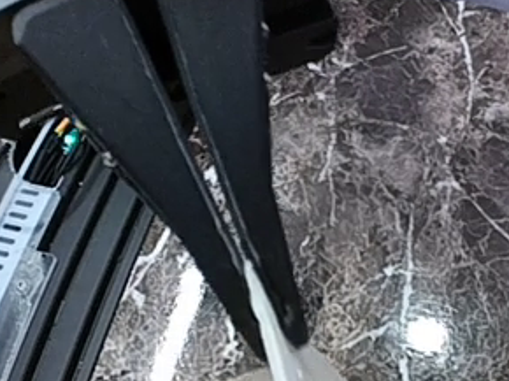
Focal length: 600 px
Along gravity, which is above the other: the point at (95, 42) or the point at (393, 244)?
The point at (95, 42)
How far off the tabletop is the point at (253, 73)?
28.9 centimetres
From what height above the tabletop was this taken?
36.6 centimetres
